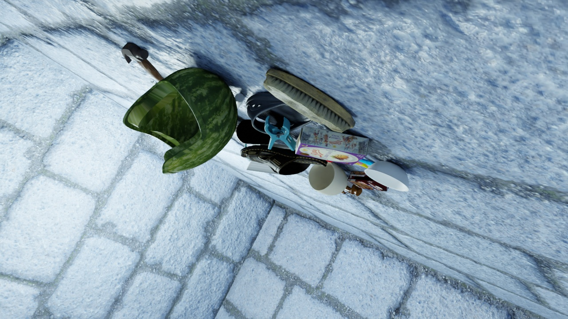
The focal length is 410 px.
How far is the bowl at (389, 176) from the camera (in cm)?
95.7
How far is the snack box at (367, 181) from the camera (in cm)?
115.8
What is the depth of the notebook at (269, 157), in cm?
130.3
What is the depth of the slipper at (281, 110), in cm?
92.0
